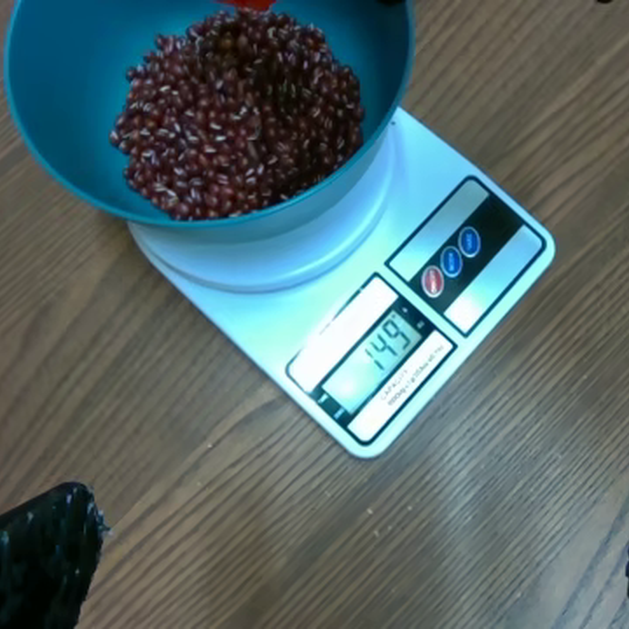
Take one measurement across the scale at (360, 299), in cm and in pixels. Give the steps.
Real size ~ 15.0 cm
Edge pixels: (245, 351), (444, 143)
Size in pixels = sqrt((444 - 245)**2 + (351 - 143)**2) = 288 px
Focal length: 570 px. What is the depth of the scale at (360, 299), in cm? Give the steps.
Distance = focal length * real size / size in pixels = 570 * 15.0 / 288 = 29.7 cm
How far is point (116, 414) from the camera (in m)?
0.293
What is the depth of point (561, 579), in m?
0.269
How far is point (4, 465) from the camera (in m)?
0.288
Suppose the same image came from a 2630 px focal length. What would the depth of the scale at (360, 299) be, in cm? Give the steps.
Distance = focal length * real size / size in pixels = 2630 * 15.0 / 288 = 137.0 cm
